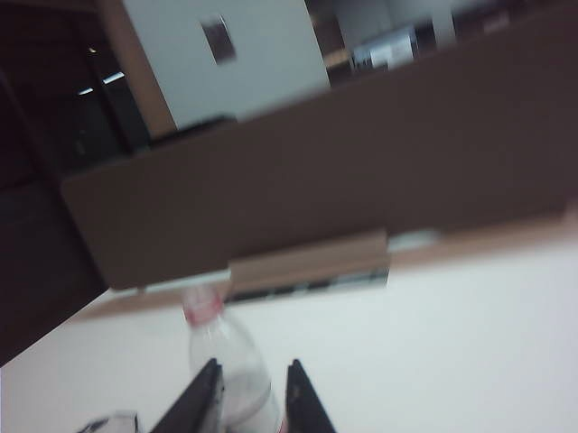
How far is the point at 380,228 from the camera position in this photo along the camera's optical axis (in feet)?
2.77

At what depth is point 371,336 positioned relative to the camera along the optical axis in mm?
607

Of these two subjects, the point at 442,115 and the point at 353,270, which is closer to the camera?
the point at 442,115

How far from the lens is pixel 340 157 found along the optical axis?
804 mm

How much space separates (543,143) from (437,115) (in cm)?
18.0

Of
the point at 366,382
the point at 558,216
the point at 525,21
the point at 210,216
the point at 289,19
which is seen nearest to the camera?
the point at 366,382

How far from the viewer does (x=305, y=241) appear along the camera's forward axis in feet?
2.97

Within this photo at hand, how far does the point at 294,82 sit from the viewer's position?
2772 millimetres

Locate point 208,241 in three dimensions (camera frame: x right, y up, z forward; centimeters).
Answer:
(-20.6, -6.3, 98.5)

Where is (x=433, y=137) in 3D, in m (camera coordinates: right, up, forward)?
(0.250, 0.140, 0.742)

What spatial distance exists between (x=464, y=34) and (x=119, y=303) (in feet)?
3.41

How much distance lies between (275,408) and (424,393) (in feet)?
0.65

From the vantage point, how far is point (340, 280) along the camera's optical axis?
80.6 centimetres

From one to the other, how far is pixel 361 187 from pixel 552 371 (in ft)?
1.51

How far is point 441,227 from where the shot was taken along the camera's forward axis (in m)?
0.81

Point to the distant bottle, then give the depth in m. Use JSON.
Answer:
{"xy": [227, 356], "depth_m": 0.346}

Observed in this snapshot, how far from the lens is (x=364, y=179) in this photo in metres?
0.81

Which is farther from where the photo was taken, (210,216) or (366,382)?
(210,216)
